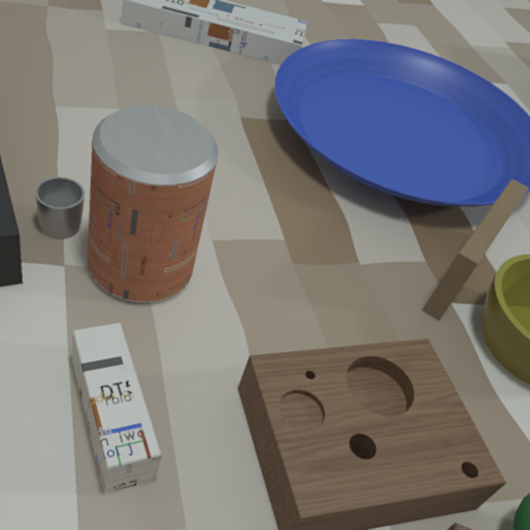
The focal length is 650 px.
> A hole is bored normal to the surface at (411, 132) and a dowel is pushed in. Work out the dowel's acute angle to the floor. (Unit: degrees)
90
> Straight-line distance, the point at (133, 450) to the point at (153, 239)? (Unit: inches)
4.9
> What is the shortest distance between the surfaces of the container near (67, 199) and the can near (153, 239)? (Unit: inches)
0.6
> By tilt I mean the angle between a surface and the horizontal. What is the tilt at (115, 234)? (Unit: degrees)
90
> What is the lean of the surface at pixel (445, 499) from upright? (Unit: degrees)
0
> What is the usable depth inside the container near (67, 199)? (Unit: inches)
1.1
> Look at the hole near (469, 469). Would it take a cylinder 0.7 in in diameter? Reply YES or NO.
NO.
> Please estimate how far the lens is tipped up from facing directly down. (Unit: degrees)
45
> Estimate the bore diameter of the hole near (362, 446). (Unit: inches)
0.6
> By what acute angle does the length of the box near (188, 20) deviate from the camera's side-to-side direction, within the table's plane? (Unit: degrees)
8
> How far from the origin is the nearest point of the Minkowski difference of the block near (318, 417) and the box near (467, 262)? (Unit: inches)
2.2
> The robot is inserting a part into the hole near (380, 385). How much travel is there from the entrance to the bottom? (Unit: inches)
0.5
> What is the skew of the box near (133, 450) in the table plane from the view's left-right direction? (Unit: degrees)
67
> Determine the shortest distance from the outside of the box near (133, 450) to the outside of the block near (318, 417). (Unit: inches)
2.4
